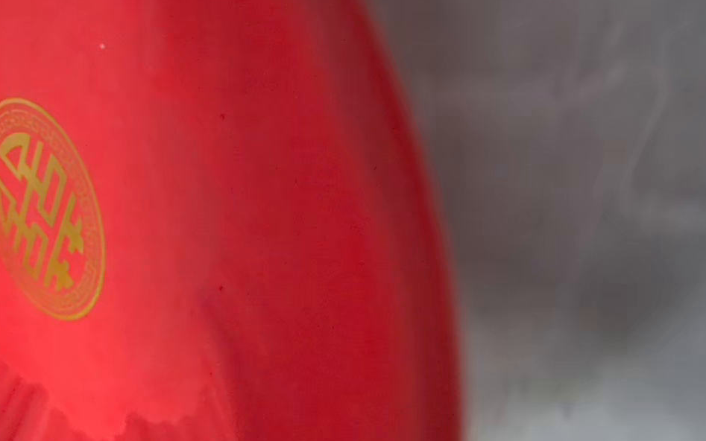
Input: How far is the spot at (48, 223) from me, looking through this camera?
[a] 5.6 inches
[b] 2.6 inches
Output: a
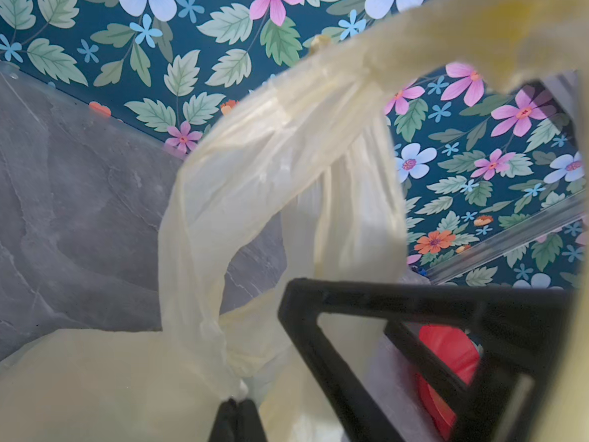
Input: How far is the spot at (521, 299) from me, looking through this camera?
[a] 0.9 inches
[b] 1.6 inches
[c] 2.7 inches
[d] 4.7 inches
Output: c
